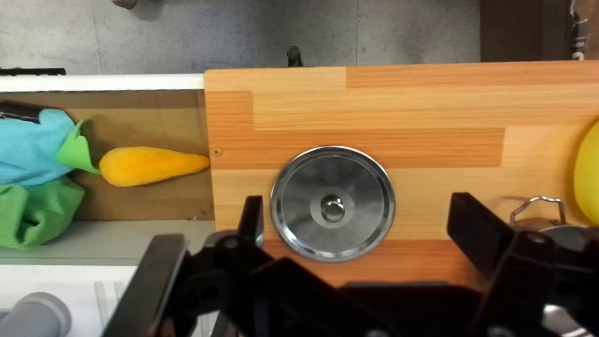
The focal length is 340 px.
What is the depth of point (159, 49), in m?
0.826
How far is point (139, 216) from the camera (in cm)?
38.3
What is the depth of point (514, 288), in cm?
8.5
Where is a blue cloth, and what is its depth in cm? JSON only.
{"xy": [32, 141], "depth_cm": 33.6}
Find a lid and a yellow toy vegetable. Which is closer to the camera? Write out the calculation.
Lid: pixel (331, 195), depth: about 28.3 cm
Yellow toy vegetable: pixel (140, 165), depth: about 34.3 cm
Compare the depths: 28.3 < 34.3
Answer: lid
